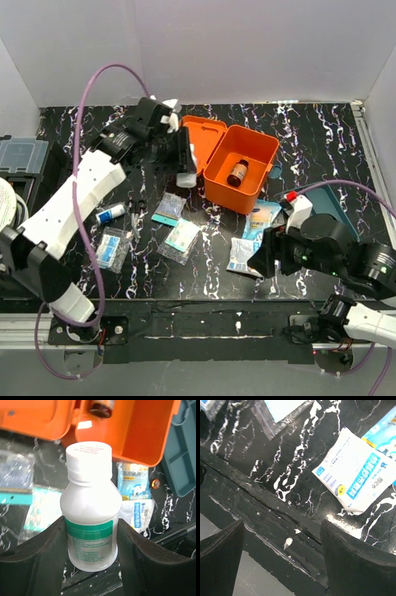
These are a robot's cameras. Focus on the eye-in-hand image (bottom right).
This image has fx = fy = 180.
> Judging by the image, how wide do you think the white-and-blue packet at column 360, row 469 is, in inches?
4.1 in
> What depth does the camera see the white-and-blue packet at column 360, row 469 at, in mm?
268 mm
